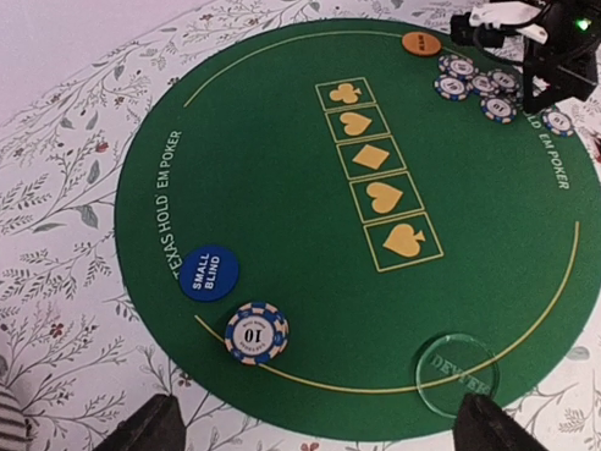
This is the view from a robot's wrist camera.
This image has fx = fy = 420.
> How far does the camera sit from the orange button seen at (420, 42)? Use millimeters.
About 459 millimeters.
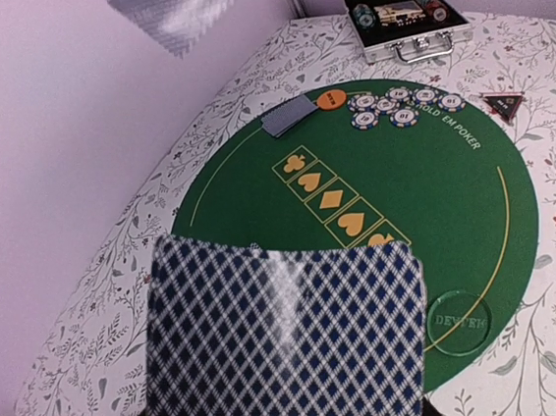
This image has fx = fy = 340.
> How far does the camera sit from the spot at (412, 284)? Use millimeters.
About 64 millimeters.
